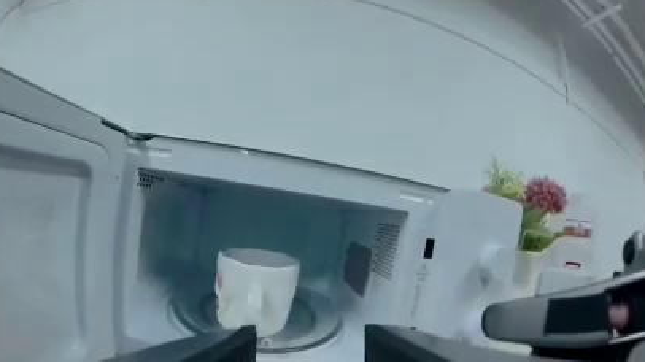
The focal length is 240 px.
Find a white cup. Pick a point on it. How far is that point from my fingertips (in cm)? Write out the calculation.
Where the fingertips would meet: pixel (327, 320), depth ≈ 11.0 cm
White cup: pixel (256, 286), depth ≈ 24.3 cm
Ahead = object depth − fingertip depth = 24.3 − 11.0 = 13.3 cm
Right of the fingertips ≈ -6.5 cm
Down from the fingertips ≈ 2.8 cm
Total distance = √(ahead² + right² + down²) = √(13.3² + (-6.5)² + 2.8²) = 15.1 cm
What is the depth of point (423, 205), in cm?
24.8
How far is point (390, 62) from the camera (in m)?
1.102
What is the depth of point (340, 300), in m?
0.401
